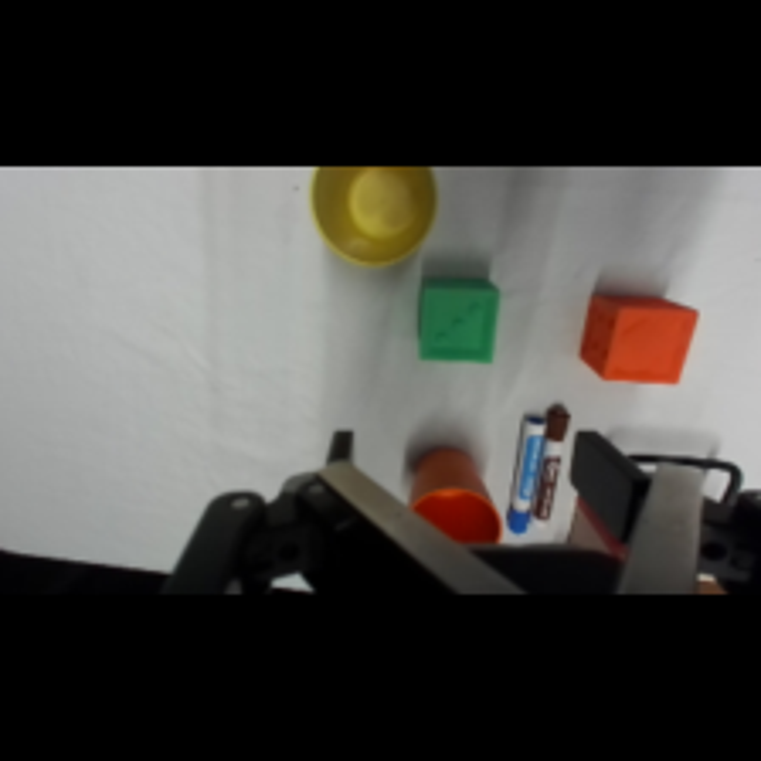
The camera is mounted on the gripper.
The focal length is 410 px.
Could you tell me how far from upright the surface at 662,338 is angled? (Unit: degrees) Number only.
89
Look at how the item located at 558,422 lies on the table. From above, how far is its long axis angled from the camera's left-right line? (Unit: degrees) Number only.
88
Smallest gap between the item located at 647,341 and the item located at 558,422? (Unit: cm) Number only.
5.0
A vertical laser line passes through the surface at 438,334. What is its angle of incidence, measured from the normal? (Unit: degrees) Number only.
2
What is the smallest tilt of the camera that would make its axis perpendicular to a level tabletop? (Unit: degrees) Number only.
20
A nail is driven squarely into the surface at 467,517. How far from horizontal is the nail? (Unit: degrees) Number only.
31
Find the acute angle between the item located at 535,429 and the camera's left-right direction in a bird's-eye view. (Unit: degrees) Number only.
87
